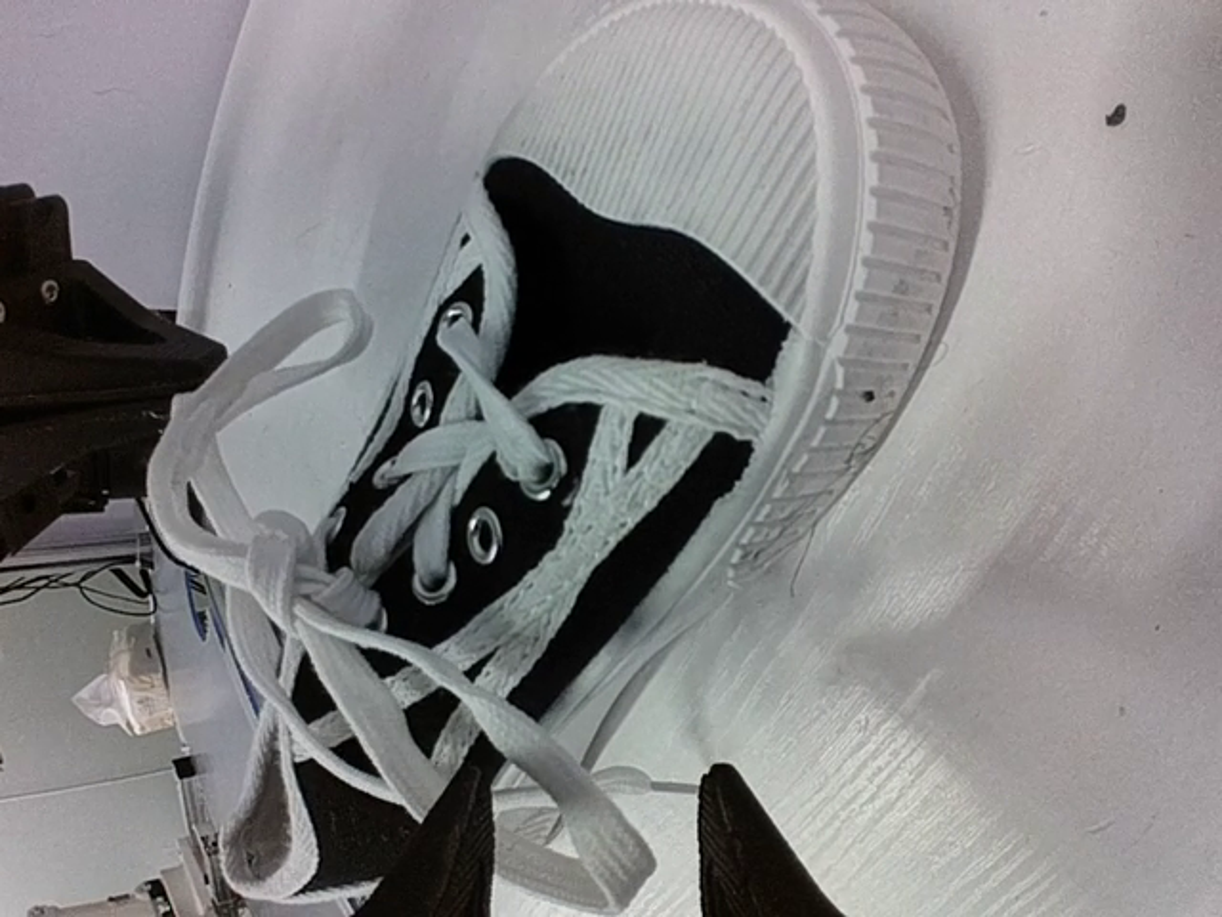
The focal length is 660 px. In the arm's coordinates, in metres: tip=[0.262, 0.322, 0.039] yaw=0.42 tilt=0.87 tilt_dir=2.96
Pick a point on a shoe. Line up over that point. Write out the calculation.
Shoe: pixel (669, 352)
Going straight down, the gripper lands at: (611, 789)
Error right in the picture ~ 0.013 m
Error up in the picture ~ 0.065 m
Picture right, in the arm's axes = (cos(yaw), sin(yaw)) = (cos(0.42), sin(0.42)) = (0.913, 0.408)
Picture up, in the arm's axes = (-sin(yaw), cos(yaw)) = (-0.408, 0.913)
Move = error right * picture right + error up * picture up = 0.013 * (0.913, 0.408) + 0.065 * (-0.408, 0.913) = (-0.015, 0.065) m
Goal = tip + move = (0.262, 0.322) + (-0.015, 0.065) = (0.247, 0.387) m
Distance to move = sqrt((-0.015)**2 + 0.065**2) = 0.067 m
Lined up to begin with (within 0.02 m)? 0.067 >= 0.02, so no
